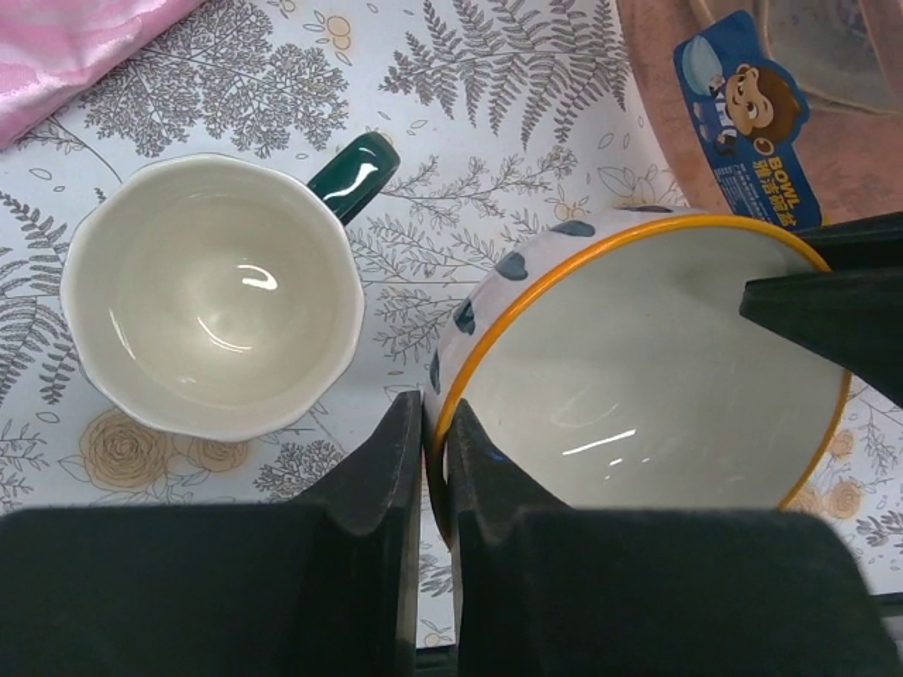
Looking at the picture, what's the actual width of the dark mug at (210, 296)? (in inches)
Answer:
Around 3.2 inches across.
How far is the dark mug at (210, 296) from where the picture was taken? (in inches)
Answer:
That's 10.0 inches.
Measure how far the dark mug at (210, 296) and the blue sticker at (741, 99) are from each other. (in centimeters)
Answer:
I'd say 25.2 centimeters.
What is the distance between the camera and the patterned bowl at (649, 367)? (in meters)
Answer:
Roughly 0.167 meters.
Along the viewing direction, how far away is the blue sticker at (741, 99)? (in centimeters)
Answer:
23.9 centimeters, roughly.
